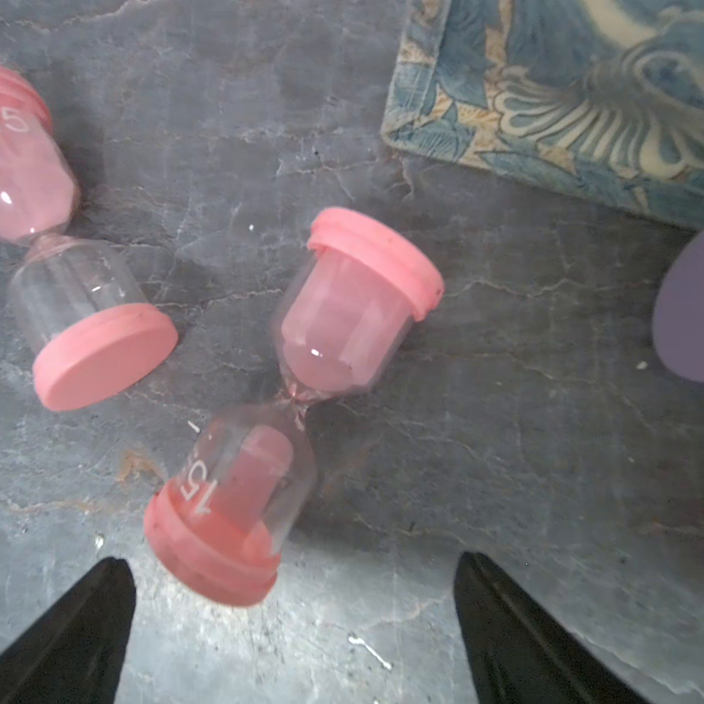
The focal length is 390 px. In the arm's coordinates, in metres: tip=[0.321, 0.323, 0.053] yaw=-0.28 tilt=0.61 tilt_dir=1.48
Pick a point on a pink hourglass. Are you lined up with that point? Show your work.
Pink hourglass: pixel (220, 517)
Where the gripper would land if lowered vertically: (312, 526)
Error right in the image ~ -0.021 m
Error up in the image ~ 0.009 m
Image right, in the arm's axes = (cos(yaw), sin(yaw)) = (cos(-0.28), sin(-0.28)) = (0.961, -0.276)
Image up, in the arm's axes = (-sin(yaw), cos(yaw)) = (0.276, 0.961)
Move = error right * image right + error up * image up = -0.021 * (0.961, -0.276) + 0.009 * (0.276, 0.961) = (-0.018, 0.014) m
New position = tip + move = (0.321, 0.323) + (-0.018, 0.014) = (0.303, 0.337) m
Distance to move = sqrt((-0.018)**2 + 0.014**2) = 0.023 m
Lined up (within 0.02 m)? 0.023 >= 0.02, so no
